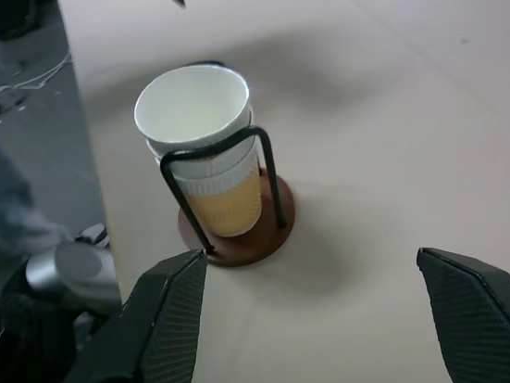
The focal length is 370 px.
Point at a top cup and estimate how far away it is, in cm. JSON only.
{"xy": [195, 106], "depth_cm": 22.0}
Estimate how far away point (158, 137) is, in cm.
20.8
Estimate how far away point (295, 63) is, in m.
0.451
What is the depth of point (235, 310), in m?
0.285
